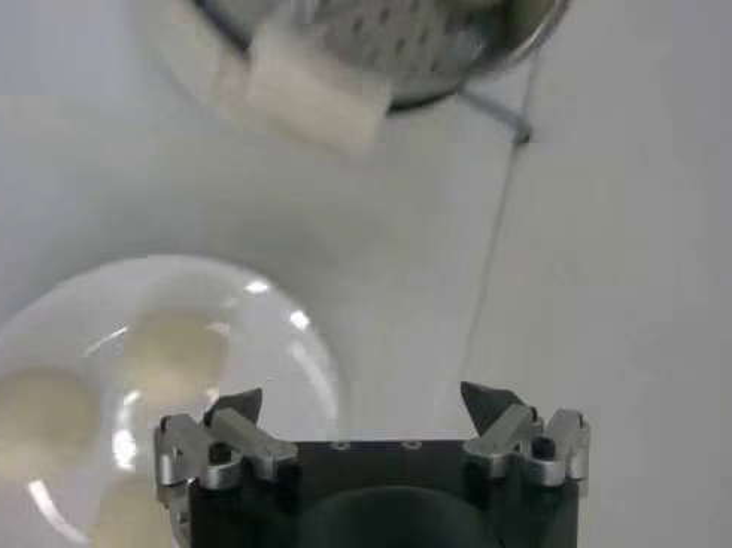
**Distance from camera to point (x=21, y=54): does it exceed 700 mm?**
No.

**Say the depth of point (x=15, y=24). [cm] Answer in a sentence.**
In camera coordinates, point (x=15, y=24) has a depth of 35.5 cm.

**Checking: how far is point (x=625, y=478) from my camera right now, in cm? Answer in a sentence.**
Seen from the camera, point (x=625, y=478) lies at a depth of 39.2 cm.

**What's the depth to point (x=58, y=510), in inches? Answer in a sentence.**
The z-distance from the camera to point (x=58, y=510) is 14.6 in.

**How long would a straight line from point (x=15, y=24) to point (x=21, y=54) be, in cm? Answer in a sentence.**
The Euclidean distance from point (x=15, y=24) to point (x=21, y=54) measures 2.2 cm.

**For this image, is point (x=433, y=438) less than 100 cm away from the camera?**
Yes.

